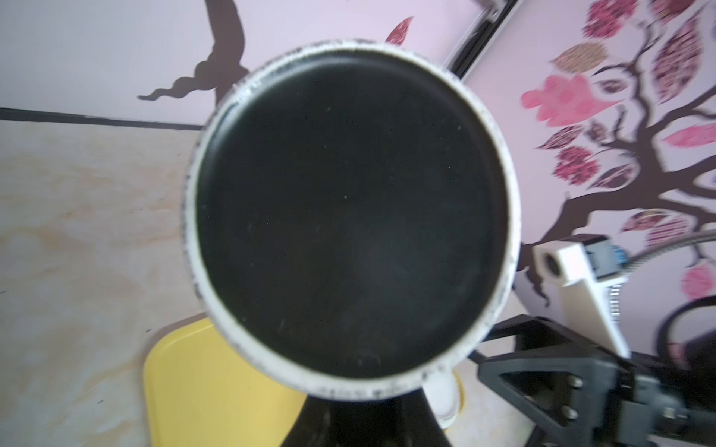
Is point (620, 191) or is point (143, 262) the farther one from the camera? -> Point (620, 191) is the farther one.
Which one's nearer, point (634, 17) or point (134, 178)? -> The nearer one is point (134, 178).
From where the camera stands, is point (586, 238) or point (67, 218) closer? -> Going with point (586, 238).
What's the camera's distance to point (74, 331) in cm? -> Around 26.0 centimetres.
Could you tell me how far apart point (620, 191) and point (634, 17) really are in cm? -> Roughly 32.4 centimetres.
